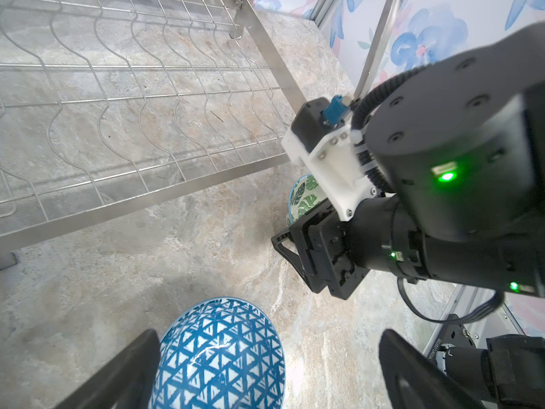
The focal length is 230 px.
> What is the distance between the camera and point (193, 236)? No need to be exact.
27 centimeters
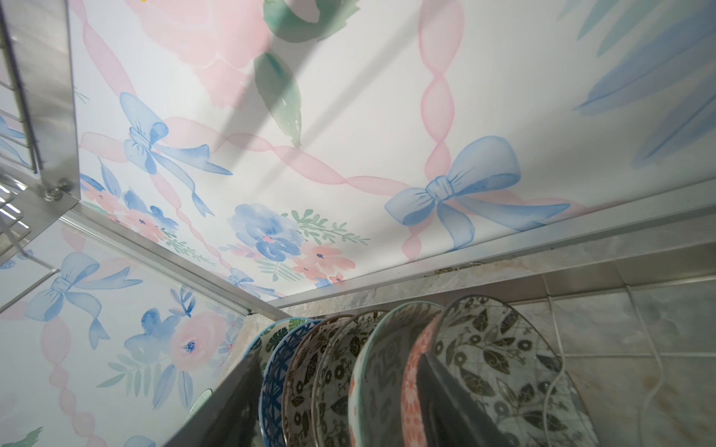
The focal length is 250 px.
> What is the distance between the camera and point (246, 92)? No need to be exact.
26 centimeters
